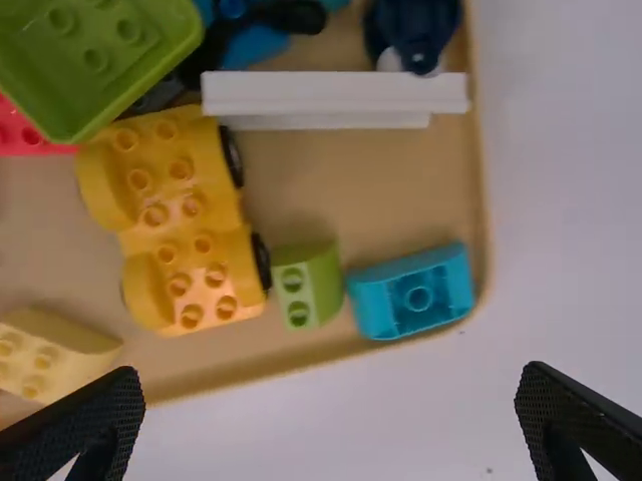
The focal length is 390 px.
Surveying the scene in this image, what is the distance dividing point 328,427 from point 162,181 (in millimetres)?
167

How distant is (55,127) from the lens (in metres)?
0.132

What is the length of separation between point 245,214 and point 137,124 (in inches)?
2.37

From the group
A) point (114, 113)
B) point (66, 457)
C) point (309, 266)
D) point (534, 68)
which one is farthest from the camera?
point (534, 68)

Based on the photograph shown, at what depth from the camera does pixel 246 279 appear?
16.4cm

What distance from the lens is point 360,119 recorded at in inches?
7.11

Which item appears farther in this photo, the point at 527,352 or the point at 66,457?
the point at 527,352

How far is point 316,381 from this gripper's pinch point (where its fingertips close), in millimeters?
134

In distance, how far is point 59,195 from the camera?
177 mm

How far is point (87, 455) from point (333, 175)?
143 millimetres

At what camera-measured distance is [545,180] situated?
0.207 metres

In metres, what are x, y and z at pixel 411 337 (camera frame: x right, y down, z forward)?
(0.045, 0.051, 0.214)

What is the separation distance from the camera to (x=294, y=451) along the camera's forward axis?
9.13 inches

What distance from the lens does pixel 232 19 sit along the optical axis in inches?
5.57

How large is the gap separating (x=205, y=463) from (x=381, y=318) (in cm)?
14.1

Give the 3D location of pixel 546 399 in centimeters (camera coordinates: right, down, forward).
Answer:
(4.6, 3.3, 8.3)

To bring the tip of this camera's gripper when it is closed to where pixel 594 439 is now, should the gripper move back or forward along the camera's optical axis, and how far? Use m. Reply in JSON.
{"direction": "back", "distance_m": 0.026}

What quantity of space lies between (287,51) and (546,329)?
209 millimetres

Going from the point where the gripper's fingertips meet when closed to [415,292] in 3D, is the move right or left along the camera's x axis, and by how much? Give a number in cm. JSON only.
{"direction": "right", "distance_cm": 4.1}

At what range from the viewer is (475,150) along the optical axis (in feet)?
0.616

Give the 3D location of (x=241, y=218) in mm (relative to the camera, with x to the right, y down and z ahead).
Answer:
(-38, -11, 169)

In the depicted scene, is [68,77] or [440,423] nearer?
[68,77]

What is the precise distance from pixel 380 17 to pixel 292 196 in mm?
85

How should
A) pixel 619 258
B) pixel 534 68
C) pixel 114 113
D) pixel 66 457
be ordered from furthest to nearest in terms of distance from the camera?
1. pixel 619 258
2. pixel 534 68
3. pixel 114 113
4. pixel 66 457

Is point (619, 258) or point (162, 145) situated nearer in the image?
point (162, 145)

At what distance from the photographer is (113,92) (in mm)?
140

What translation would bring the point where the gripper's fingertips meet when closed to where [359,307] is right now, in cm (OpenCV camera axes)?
(1.4, -0.4, 9.5)
